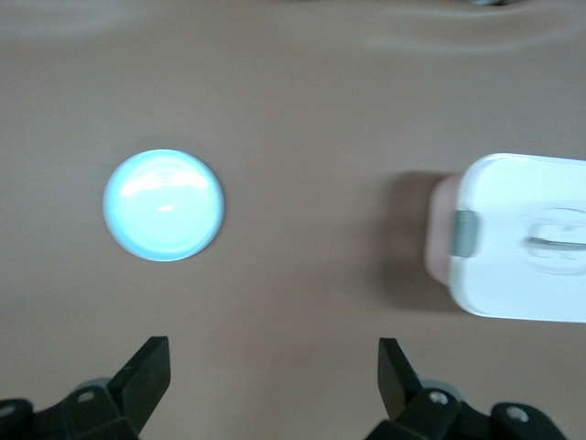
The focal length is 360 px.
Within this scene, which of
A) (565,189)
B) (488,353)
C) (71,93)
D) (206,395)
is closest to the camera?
(565,189)

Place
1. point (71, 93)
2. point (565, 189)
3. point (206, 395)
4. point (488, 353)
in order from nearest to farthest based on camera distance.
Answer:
1. point (565, 189)
2. point (71, 93)
3. point (206, 395)
4. point (488, 353)

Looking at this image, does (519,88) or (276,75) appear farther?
(519,88)

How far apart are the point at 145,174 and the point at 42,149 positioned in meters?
0.170

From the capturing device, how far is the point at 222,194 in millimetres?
614

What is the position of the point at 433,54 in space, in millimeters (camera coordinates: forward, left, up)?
(632, -247, 304)

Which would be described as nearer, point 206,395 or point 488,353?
point 206,395

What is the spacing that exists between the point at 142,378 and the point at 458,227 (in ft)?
1.541

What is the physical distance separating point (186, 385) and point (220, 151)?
1.371 ft

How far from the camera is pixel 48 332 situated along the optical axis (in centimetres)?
60.1

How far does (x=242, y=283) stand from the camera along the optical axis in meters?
0.628

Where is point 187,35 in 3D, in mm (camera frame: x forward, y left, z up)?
(590, 182, 316)

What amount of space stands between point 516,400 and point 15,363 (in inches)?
36.47

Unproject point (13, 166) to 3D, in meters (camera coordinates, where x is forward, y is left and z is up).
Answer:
(0.578, 0.464, 0.094)

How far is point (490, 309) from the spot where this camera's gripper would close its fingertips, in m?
0.458

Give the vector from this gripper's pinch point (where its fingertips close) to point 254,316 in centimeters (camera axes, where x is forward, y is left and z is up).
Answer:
(46.9, 6.4, -10.3)

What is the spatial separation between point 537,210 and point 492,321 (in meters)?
0.269

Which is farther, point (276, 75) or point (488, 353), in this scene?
point (488, 353)

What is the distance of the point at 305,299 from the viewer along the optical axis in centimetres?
64.1

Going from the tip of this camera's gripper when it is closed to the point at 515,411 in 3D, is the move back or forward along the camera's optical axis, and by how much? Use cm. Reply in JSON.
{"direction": "back", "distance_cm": 6.8}

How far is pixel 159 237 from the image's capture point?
60.5cm

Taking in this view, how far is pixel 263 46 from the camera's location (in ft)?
1.979

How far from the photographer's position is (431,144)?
643 millimetres

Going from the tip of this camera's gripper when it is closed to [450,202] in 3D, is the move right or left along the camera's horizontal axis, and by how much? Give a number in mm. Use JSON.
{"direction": "right", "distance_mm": 250}

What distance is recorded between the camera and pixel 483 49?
63.9cm

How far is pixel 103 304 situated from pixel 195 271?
0.166 meters

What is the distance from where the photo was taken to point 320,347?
650 mm
